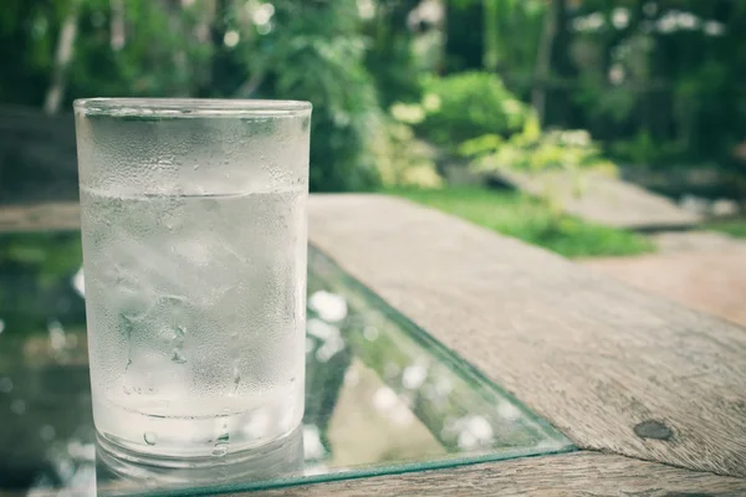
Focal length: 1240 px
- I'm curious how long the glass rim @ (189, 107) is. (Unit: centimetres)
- 7.4 centimetres
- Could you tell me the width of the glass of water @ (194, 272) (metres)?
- 0.069 metres
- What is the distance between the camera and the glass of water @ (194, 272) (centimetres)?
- 39.1 centimetres
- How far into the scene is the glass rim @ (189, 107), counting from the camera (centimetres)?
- 38.5 centimetres
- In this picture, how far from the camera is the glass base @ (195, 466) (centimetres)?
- 38.5 centimetres
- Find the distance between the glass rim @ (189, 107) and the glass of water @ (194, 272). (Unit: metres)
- 0.052 metres
